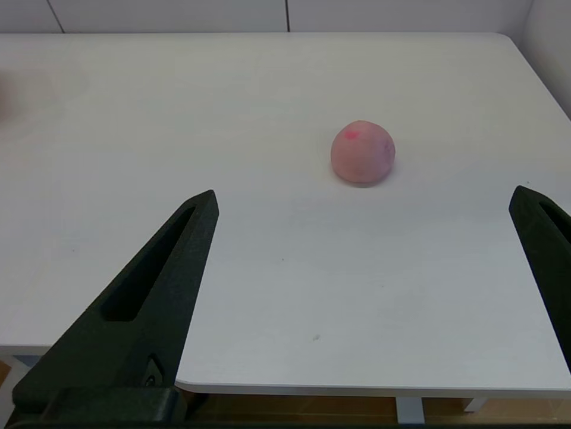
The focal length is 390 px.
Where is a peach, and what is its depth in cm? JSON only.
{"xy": [362, 153], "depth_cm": 34.9}
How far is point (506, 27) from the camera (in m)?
0.623
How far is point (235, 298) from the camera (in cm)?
28.1
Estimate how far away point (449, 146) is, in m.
0.406
